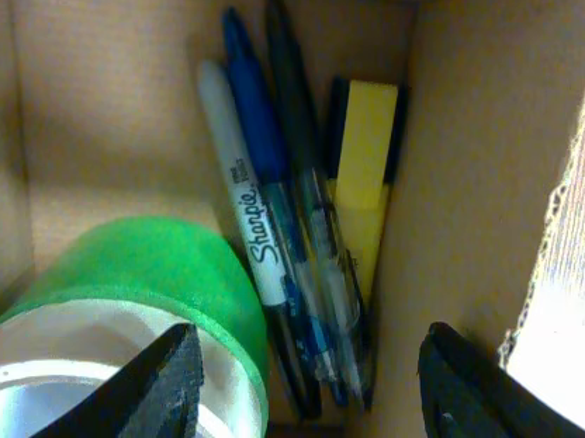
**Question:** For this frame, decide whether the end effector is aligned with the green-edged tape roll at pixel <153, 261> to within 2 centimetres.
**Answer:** no

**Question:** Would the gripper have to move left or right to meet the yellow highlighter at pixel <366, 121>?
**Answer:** right

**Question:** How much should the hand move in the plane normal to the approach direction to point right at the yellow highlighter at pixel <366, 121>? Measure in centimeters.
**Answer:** right: 1.6 centimetres, then up: 2.5 centimetres

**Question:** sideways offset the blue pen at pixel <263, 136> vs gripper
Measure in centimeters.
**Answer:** left: 1.8 centimetres

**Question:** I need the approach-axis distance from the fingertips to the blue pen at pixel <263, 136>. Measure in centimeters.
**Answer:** 7.5 centimetres

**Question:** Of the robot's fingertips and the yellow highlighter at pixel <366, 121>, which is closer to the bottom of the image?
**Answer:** the robot's fingertips

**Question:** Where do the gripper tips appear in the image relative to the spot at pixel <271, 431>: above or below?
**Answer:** above

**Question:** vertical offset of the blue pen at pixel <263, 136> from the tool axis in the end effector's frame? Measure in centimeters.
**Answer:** up: 1.9 centimetres

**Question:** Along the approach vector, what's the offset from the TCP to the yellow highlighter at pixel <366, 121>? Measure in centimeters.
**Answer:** 7.3 centimetres

